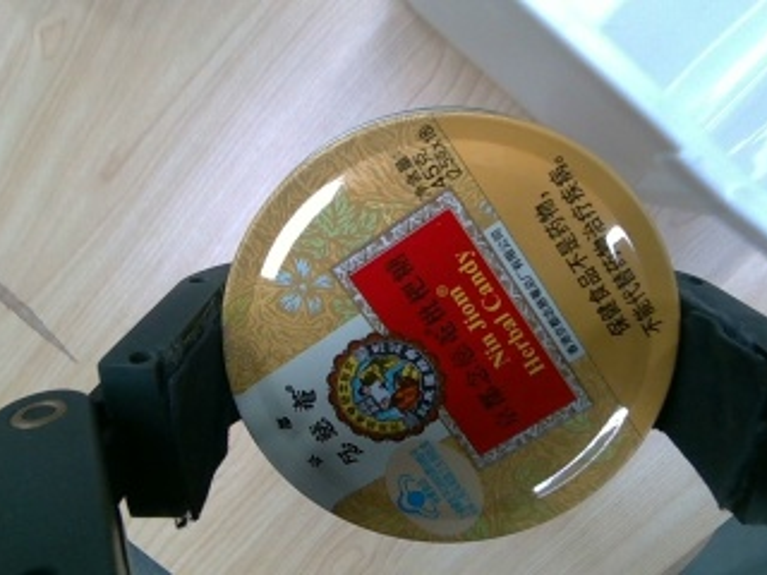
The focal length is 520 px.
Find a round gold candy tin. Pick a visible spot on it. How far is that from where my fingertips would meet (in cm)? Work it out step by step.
Where the fingertips would meet: pixel (428, 322), depth ≈ 11.4 cm
Round gold candy tin: pixel (451, 307), depth ≈ 7.0 cm
Ahead = object depth - fingertip depth = 7.0 - 11.4 = -4.4 cm
Right of the fingertips ≈ 0.0 cm
Down from the fingertips ≈ -0.5 cm
Straight-line distance = √(ahead² + right² + down²) = √((-4.4)² + 0.0² + (-0.5)²) = 4.4 cm
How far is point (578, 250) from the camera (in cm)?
6.8
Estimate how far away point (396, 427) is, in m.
0.074
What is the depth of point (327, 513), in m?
0.278
